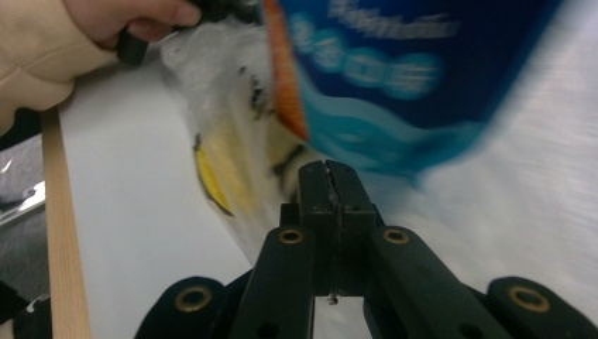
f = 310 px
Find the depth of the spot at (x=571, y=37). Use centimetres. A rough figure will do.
24
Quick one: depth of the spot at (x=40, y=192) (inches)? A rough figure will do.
42
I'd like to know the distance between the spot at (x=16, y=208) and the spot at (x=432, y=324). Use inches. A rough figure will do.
55
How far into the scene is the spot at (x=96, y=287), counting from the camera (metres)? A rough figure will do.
0.17
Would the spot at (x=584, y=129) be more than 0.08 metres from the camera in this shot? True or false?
true
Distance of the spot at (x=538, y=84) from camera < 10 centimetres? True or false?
false
